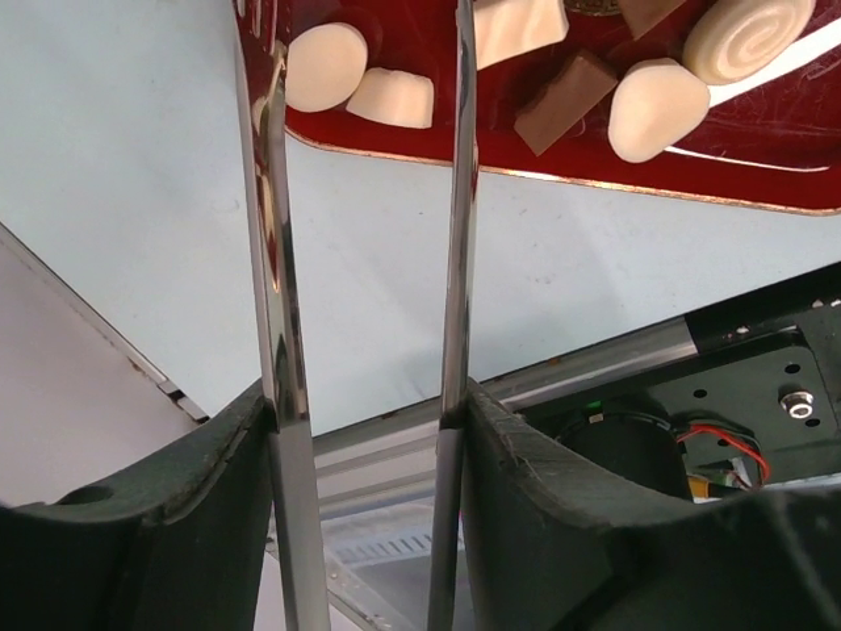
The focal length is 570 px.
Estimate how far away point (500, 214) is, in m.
0.254
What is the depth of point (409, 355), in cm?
31.8
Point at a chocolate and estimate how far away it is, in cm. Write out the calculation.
Location: (582, 84)
Edges: (546, 84), (580, 117)
Apparent span = √((580 − 546)² + (117 − 84)²) = 47 px
Real span ≈ 1.7 cm
Distance = focal length × real span ÷ apparent span = 570 × 1.7 ÷ 47 = 20.6 cm
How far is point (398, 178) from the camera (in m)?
0.253
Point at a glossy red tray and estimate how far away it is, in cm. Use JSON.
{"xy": [811, 147], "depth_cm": 21.0}
